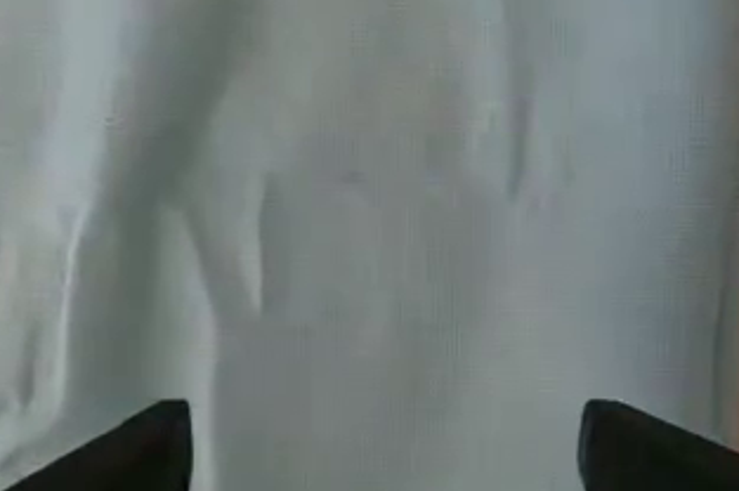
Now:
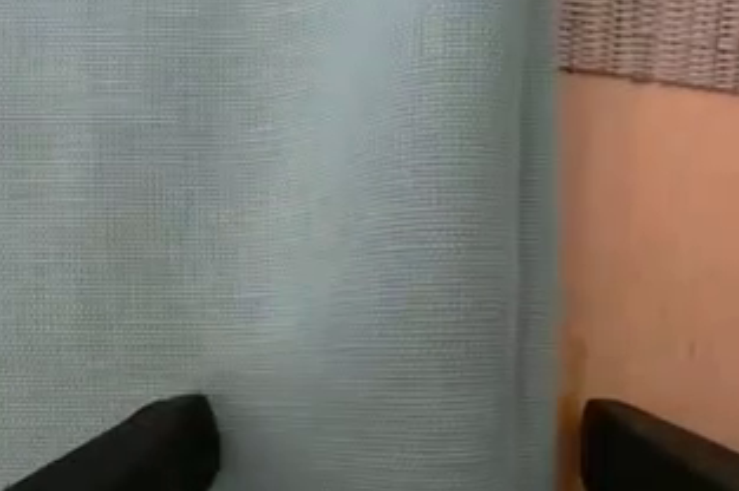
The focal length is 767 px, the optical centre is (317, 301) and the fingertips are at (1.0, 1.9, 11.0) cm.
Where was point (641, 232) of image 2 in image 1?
out of view
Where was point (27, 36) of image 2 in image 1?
[344, 246]
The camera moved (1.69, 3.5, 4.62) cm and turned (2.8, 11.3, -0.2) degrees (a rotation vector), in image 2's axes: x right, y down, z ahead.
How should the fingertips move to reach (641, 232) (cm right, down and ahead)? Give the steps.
In image 1: out of view, so can't triangulate
Depth ≈ 11.6 cm
Right of the camera = (x - centre x) * depth / focal length = (641 - 317) * 11.6 / 767 = 4.9 cm
Down from the camera = (y - centre y) * depth / focal length = (232 - 301) * 11.6 / 767 = -1.0 cm
Offset = (right, down, depth) - fingertips = (4.9, -1.0, 11.6) - (1.0, 1.9, 11.0) = (3.9, -2.9, 0.6) cm
Is that point where the fingertips would close? no
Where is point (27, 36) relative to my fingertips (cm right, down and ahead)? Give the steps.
In image 1: (344, 246)
Lens distortion: small
Corrected for the turn = (344, 246) rotated by (-2.8, -11.3, 0.2) degrees = (192, 283)
Shift in y = 283 - 36 = 247 px
Pixels from centre = 283 - 301 = -18 px
Depth = (focal length * move down - pixels from centre * move ahead) / shift = (767 * 3.5 - (-18) * 4.62) / 247 = (2684.5 - (-83.16)) / 247 = 2767.66 / 247 = 11.2 cm
Right of the camera = (x - centre x) * depth / focal length = (27 - 317) * 11.2 / 767 = -4.2 cm
Down from the camera = (y - centre y) * depth / focal length = (36 - 301) * 11.2 / 767 = -3.9 cm
Offset = (right, down, depth) - fingertips = (-4.2, -3.9, 11.2) - (1.0, 1.9, 11.0) = (-5.2, -5.8, 0.2) cm
Is that point where the fingertips would close? no
